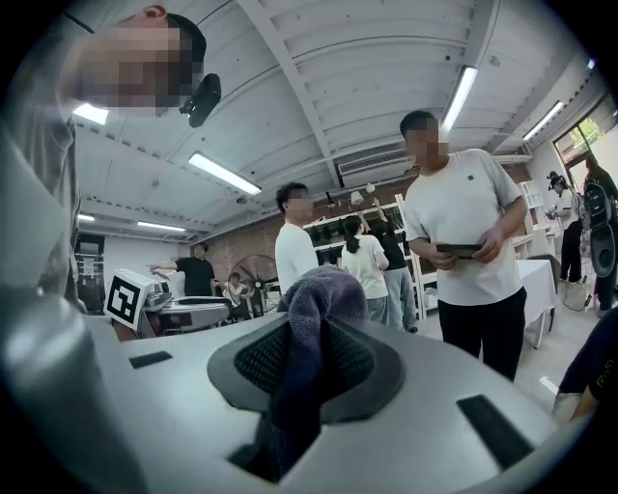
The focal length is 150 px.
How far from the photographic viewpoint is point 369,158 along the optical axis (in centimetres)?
209.4

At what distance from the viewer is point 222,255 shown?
157.43 inches

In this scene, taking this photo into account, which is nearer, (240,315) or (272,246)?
(240,315)

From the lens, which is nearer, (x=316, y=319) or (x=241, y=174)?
(x=316, y=319)

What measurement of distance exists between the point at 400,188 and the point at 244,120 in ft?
9.40

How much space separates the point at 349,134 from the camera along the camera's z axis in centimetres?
180.1

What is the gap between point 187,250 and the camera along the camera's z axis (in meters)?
4.45

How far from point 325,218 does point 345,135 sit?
1.36m

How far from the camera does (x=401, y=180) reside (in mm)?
2556

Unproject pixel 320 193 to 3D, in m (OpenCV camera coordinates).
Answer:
(0.230, -1.083, 3.103)

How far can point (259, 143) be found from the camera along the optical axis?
1.72 m

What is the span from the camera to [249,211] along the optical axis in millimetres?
3715

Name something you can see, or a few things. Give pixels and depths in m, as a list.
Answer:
- cloth (314, 310): 0.093 m

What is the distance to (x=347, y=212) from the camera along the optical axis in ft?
8.13

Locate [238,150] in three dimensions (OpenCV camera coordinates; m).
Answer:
(-0.989, -1.305, 1.738)

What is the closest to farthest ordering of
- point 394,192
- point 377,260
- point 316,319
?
1. point 316,319
2. point 377,260
3. point 394,192

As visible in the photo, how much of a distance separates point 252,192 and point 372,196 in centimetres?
225.1

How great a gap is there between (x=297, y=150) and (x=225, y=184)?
150.0cm
